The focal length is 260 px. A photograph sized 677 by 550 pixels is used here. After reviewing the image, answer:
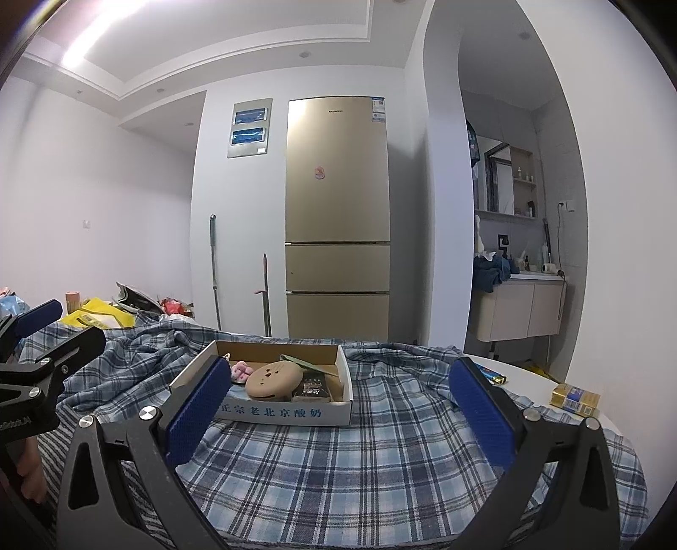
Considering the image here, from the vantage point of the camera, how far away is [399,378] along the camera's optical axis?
1.342 ft

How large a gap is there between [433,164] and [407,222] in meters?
0.525

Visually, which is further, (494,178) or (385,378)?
(494,178)

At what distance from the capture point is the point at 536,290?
50.06 inches

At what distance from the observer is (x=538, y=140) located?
4.953 ft

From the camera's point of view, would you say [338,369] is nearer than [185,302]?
Yes

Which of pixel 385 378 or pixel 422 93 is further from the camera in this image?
pixel 422 93

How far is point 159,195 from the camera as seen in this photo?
104.25 inches

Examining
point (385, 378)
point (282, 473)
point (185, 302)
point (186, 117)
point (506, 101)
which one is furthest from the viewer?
point (185, 302)

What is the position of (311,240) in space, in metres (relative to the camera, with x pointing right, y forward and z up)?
(-0.129, 1.269, 0.205)

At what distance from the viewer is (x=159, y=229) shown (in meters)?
2.719

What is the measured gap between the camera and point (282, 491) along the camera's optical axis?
18.0cm

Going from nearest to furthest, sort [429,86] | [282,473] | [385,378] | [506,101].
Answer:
[282,473] → [385,378] → [429,86] → [506,101]

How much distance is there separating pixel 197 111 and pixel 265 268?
2046 millimetres

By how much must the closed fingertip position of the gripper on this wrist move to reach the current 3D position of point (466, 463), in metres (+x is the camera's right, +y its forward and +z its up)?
(0.133, 0.067, -0.151)

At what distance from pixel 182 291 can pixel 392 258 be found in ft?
9.547

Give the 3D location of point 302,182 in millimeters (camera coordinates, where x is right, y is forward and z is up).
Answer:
(-175, 1229, 498)

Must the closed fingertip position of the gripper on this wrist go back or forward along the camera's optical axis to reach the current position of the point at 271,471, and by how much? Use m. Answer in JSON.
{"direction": "forward", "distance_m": 0.076}

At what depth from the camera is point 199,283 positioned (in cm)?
185.2

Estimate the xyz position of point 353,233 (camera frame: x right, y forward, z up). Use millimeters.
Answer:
(77, 1255, 238)

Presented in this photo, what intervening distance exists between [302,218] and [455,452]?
3.906ft

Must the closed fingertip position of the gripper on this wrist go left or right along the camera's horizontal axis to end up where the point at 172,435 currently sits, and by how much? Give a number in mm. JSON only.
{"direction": "left", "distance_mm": 52}

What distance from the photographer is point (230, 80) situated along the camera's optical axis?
159.6 centimetres

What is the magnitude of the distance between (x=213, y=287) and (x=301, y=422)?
5.926 ft

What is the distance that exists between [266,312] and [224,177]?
109.6 cm

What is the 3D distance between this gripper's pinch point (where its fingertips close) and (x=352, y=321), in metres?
1.197

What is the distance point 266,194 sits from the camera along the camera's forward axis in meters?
1.740
